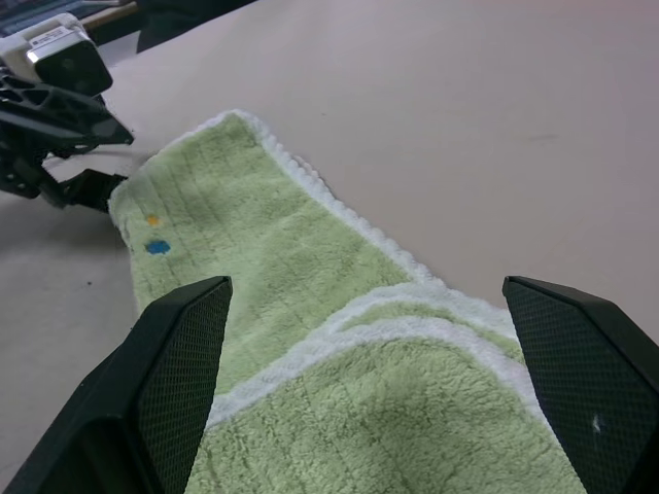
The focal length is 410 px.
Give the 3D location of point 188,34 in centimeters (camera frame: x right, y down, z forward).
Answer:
(-19.4, -30.8, 58.4)

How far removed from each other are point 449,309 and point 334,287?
0.179 feet

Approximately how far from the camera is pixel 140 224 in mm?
236

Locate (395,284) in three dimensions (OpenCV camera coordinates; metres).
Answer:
(0.032, 0.017, 0.181)

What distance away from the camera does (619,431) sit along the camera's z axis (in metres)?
0.06

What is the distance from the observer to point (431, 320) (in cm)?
15.0

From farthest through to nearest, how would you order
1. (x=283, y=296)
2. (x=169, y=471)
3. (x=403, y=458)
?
(x=283, y=296) → (x=403, y=458) → (x=169, y=471)

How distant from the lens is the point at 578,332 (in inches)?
2.84

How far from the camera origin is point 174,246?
225mm

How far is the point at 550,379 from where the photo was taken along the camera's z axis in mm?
81

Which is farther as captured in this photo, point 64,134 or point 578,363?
point 64,134

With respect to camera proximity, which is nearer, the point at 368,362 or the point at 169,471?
the point at 169,471

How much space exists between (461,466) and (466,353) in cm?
3.5

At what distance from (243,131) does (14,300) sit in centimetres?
17.6

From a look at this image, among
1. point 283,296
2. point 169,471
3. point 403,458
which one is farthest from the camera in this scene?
point 283,296

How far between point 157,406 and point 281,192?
19.7 cm

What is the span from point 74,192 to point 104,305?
87mm

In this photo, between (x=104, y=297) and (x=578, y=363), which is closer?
(x=578, y=363)

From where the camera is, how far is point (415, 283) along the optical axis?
178 millimetres

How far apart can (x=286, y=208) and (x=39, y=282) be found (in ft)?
0.53

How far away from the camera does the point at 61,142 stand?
22.1cm

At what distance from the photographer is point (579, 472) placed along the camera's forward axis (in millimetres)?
74

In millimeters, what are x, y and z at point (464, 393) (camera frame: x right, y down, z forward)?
(45, 46, 127)
